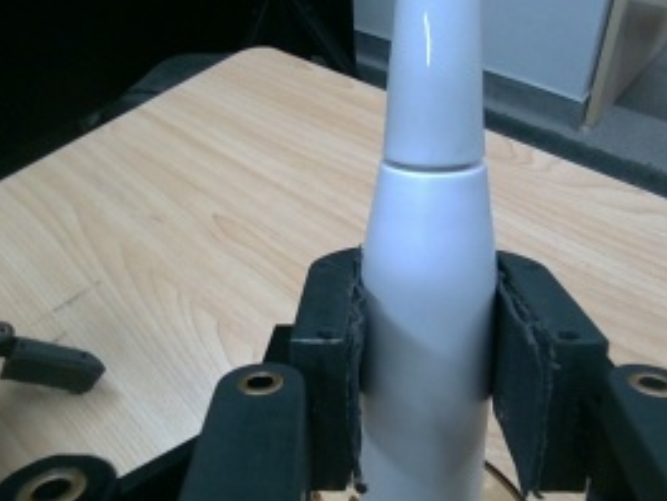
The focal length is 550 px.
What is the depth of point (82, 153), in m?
0.408
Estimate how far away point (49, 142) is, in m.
1.328
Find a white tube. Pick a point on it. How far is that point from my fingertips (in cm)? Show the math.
Where the fingertips would meet: at (418, 302), depth ≈ 11.2 cm
White tube: at (430, 241), depth ≈ 8.5 cm
Forward = object depth − fingertip depth = 8.5 − 11.2 = -2.7 cm
Right of the fingertips ≈ 0.0 cm
Down from the fingertips ≈ -1.1 cm
Straight-line distance = √(forward² + right² + down²) = √((-2.7)² + 0.0² + (-1.1)²) = 2.9 cm
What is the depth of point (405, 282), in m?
0.087
